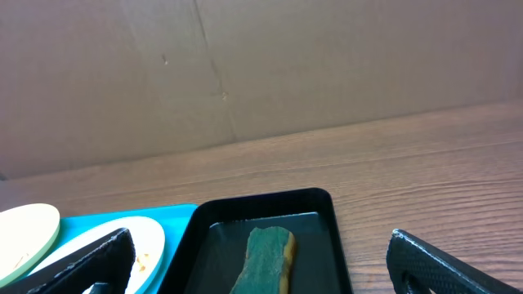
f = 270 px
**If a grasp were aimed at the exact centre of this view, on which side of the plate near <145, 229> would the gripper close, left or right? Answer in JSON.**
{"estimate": "right"}

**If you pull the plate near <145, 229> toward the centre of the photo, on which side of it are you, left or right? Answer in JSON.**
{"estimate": "right"}

